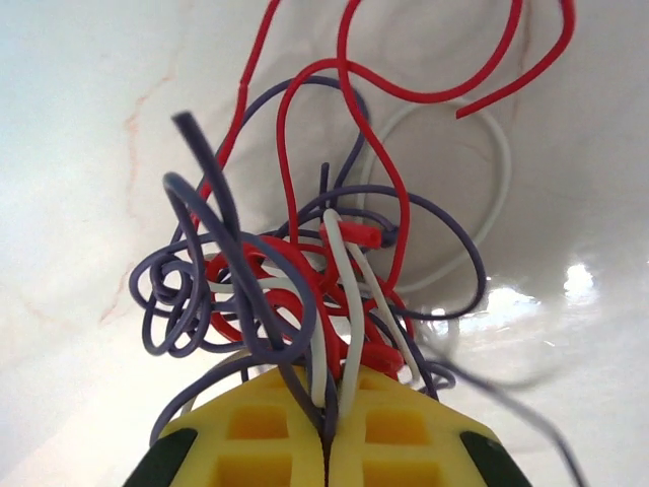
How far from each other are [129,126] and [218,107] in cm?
3.2

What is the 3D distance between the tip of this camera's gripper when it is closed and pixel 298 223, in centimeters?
4.1

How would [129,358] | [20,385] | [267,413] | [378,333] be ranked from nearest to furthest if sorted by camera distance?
[267,413], [378,333], [129,358], [20,385]

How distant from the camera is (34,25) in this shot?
0.113 meters

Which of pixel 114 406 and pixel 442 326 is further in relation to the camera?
pixel 114 406

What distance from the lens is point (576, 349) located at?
3.80 inches

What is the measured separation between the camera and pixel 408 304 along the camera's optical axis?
0.352ft

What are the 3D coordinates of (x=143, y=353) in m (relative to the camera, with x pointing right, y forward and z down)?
(-0.070, 0.154, 0.043)

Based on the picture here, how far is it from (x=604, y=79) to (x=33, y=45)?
0.146 meters

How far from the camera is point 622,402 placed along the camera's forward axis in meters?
0.098

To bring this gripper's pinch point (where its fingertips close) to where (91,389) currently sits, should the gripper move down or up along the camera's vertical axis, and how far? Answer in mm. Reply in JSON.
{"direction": "down", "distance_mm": 31}

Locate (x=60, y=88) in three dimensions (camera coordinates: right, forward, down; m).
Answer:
(-0.079, 0.119, -0.047)

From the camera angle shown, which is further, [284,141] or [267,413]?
[284,141]

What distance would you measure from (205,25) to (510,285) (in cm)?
9.7

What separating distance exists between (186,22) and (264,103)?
2.8cm

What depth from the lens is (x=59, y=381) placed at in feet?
0.602

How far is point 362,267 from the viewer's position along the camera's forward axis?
9.3 centimetres

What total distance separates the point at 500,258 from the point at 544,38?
4.7 cm

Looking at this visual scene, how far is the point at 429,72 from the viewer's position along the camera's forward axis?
8.4cm

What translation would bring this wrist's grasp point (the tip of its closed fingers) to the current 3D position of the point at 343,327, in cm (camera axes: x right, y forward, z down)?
(0.4, 1.5, -1.1)

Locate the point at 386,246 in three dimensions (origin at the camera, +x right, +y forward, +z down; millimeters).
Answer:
(16, 101, 1)

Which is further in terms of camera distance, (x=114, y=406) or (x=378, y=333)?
(x=114, y=406)

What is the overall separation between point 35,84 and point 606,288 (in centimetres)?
16.6

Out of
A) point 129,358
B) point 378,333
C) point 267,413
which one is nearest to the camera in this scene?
point 267,413

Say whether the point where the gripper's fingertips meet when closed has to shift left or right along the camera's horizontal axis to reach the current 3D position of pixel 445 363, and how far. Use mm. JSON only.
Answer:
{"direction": "right", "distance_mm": 33}

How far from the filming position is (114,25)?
105mm

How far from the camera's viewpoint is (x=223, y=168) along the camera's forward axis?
0.361 feet
